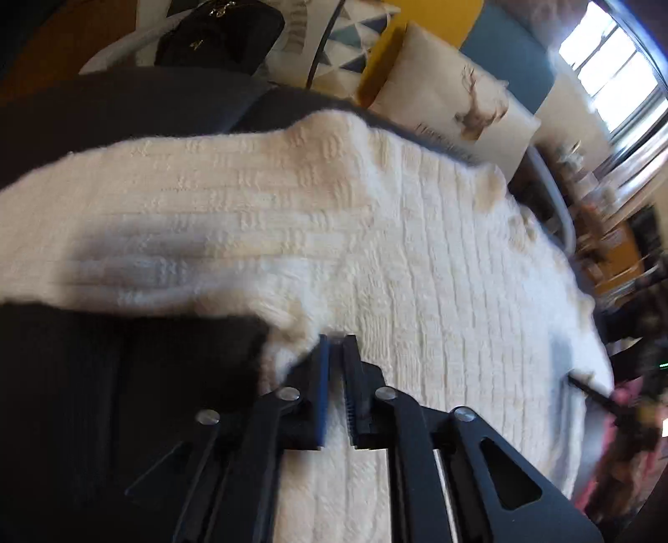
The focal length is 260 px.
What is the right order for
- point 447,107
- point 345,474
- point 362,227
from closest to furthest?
point 345,474, point 362,227, point 447,107

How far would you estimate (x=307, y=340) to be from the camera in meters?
0.11

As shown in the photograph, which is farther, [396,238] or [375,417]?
[396,238]

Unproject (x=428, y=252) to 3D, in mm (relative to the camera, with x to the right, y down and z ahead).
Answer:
(65, -17, 160)

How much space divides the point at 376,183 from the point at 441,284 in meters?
0.08

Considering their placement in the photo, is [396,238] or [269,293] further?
[396,238]

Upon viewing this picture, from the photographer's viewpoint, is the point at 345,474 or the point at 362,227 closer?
the point at 345,474

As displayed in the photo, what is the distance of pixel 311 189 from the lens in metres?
0.15

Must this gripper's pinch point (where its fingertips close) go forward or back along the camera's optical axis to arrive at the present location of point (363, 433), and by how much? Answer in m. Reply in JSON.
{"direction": "back", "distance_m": 0.065}

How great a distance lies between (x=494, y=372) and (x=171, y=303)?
20.4 centimetres

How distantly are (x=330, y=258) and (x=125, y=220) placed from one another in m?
0.12

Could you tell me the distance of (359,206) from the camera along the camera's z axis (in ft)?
0.50

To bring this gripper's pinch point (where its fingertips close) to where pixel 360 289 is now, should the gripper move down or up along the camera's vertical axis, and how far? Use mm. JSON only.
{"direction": "up", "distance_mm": 29}

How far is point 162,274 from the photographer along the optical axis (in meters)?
0.11

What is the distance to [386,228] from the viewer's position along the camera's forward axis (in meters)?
0.16

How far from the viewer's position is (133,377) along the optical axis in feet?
0.31

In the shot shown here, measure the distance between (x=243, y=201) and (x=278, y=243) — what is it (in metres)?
0.03

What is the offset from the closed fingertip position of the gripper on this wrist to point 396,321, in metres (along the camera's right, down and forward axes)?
(0.037, -0.011, 0.007)

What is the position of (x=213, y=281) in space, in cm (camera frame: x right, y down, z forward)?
(-5.5, 0.1, 11.3)

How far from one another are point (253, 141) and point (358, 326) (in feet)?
0.45

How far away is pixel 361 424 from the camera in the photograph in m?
0.07

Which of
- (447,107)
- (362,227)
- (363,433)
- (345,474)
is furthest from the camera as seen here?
(447,107)

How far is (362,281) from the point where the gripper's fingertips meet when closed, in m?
0.04

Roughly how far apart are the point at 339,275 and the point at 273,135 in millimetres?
109

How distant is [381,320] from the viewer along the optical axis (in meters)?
0.14

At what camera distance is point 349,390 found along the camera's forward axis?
0.08 metres

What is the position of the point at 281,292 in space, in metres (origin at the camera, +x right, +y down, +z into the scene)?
(-0.023, 0.007, 0.119)
